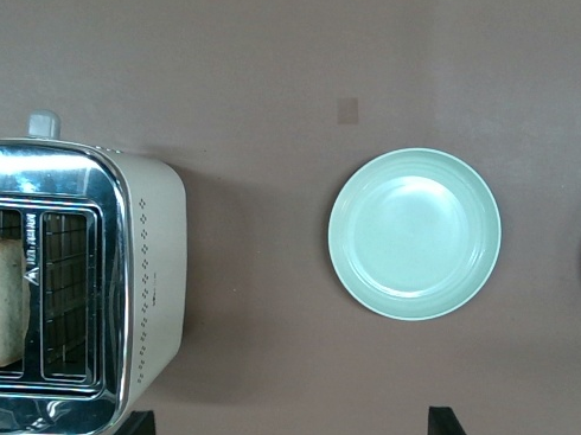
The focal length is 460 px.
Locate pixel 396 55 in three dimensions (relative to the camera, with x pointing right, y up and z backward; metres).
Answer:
(0.122, 0.186, -0.530)

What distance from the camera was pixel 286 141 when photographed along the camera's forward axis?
0.543 m

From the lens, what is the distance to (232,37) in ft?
1.770

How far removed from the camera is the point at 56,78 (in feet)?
1.815

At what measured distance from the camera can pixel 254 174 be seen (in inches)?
21.55

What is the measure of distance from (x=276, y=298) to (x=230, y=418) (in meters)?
0.166

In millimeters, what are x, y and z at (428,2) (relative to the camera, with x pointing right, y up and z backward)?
(158, 244, -525)

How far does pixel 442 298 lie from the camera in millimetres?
527

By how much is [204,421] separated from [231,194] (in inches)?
11.22

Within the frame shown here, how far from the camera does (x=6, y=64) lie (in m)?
0.555

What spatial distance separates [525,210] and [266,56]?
0.355m

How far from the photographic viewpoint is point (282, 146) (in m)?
0.544

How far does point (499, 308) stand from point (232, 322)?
0.327 meters

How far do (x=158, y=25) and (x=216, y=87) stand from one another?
0.306 ft

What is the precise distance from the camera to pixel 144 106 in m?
0.550

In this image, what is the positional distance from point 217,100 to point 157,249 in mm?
201

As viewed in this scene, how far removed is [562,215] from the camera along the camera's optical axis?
0.528 m

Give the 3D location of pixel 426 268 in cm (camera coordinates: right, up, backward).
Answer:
(16.1, -6.1, -53.3)
